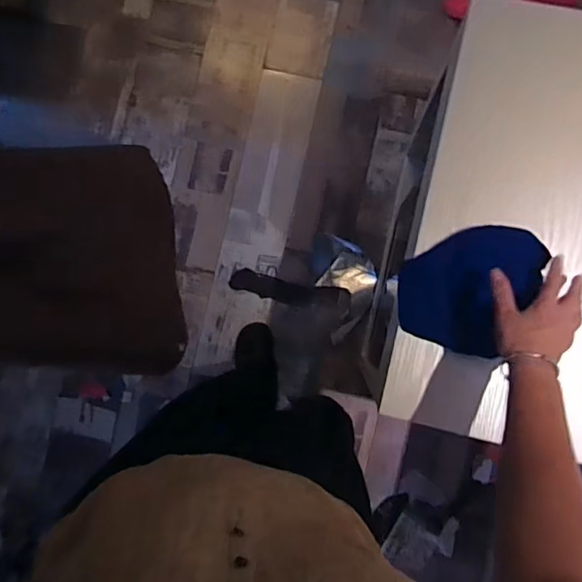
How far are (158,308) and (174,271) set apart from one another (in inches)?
4.11

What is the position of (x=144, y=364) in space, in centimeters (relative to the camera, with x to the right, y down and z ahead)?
(-38.5, 19.3, 138.0)

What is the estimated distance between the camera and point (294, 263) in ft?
4.49

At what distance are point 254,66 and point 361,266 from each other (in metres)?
0.61

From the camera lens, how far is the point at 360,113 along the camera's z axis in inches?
54.59

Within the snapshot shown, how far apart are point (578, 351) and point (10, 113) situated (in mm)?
1464

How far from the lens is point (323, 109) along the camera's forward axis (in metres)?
1.39

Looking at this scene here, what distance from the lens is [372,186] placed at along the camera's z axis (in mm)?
1362

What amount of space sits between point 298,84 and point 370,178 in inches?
12.57

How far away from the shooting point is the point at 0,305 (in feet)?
4.19

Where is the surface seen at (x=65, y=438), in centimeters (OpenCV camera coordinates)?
(-59.9, 39.3, 139.2)

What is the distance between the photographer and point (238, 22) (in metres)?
1.41

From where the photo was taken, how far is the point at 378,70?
1370 millimetres

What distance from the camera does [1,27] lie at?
140.0 cm

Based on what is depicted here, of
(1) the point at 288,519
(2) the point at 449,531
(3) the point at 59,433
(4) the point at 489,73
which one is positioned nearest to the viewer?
(1) the point at 288,519

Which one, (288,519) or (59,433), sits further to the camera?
(59,433)

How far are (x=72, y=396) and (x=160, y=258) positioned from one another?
1.414ft

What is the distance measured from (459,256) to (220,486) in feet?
1.45

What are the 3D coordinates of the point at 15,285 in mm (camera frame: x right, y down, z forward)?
(-672, -13, 1281)

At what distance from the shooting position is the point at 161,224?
1368 millimetres

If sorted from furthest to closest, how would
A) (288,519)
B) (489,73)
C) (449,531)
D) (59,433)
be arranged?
(59,433) > (449,531) > (489,73) > (288,519)

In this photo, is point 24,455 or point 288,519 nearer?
point 288,519

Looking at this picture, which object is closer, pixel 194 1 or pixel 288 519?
pixel 288 519
